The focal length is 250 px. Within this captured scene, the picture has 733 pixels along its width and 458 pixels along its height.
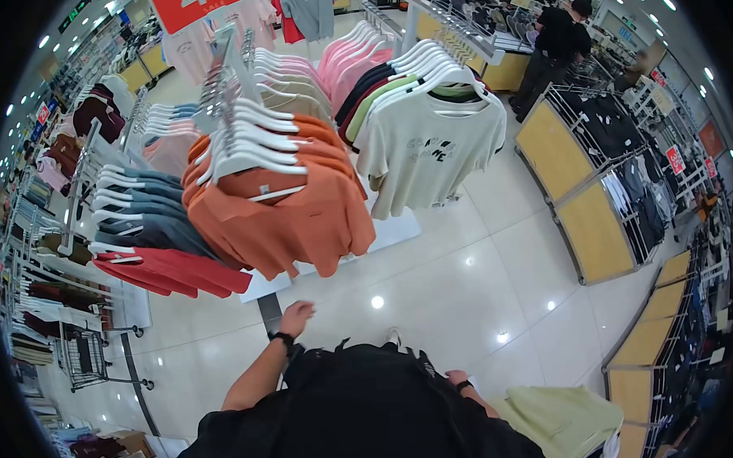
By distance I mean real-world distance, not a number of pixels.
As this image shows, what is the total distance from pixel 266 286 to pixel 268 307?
14.6 centimetres

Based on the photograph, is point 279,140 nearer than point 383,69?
Yes

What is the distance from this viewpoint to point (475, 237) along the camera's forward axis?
1.713 meters

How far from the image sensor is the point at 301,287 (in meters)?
1.571

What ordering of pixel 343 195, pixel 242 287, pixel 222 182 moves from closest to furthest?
pixel 222 182 → pixel 343 195 → pixel 242 287

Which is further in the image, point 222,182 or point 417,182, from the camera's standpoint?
point 417,182

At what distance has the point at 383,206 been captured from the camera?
2.977 feet

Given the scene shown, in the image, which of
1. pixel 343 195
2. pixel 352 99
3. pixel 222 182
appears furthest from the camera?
pixel 352 99

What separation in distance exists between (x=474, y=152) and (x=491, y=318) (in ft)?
4.263

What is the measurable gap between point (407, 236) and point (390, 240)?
148mm

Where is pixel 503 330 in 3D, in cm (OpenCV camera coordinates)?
(97.7, 72.1, 148.7)

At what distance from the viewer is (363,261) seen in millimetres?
1690

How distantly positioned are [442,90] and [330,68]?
1.868ft

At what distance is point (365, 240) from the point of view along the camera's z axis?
0.820m

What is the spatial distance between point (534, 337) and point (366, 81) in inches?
74.44

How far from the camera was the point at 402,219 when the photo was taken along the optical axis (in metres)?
1.605

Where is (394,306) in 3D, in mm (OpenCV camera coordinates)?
(201, 561, 1739)

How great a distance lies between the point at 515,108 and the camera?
2156 mm

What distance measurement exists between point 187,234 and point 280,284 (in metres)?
1.044

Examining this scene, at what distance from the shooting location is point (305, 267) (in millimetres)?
1569

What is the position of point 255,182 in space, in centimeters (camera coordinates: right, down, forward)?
(-21.9, -9.1, 45.4)

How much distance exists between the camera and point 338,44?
84.1cm

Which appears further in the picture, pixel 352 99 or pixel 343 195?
pixel 352 99
